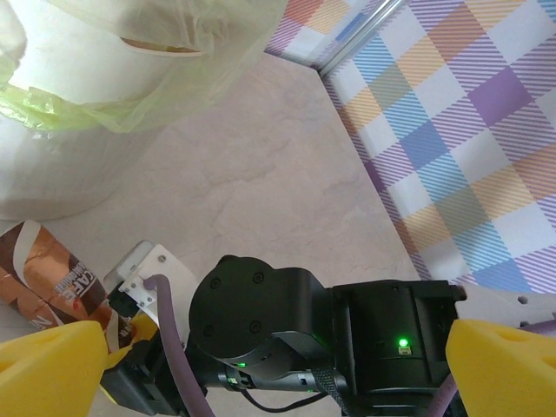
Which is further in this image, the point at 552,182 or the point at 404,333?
the point at 552,182

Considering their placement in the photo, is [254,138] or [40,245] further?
[254,138]

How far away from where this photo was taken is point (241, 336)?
17.0 centimetres

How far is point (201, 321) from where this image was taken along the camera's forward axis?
0.184 metres

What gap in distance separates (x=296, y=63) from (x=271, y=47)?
0.080 m

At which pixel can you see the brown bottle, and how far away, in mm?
[39,274], 262 mm

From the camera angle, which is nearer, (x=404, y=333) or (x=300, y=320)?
(x=300, y=320)

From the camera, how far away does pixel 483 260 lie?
73.7 centimetres

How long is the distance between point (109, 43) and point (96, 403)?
29.4 cm

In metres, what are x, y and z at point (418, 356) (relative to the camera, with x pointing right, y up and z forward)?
(0.084, -0.085, 0.197)

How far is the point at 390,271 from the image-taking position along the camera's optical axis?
690 millimetres

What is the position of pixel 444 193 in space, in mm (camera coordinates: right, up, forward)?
(396, 38, 784)

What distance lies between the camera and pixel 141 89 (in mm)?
193

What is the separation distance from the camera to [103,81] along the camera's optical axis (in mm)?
178

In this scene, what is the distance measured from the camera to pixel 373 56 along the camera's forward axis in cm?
87.9

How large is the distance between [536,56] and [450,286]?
67.5 centimetres

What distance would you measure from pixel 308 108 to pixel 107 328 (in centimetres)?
64.7

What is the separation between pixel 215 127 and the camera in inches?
22.03
